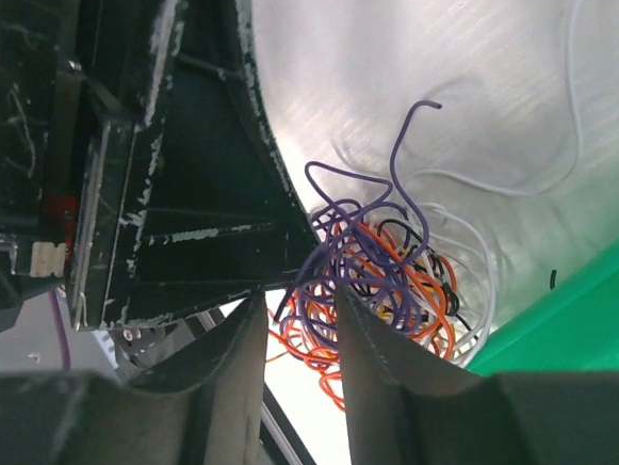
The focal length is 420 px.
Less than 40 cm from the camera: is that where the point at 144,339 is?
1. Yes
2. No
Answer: 1
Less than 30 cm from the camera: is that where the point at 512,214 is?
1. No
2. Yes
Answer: 2
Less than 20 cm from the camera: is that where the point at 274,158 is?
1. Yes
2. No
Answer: 1
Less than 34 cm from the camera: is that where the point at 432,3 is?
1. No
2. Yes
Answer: 2
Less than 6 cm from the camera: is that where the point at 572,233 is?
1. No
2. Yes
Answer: 1
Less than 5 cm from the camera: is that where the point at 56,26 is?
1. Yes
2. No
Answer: 2
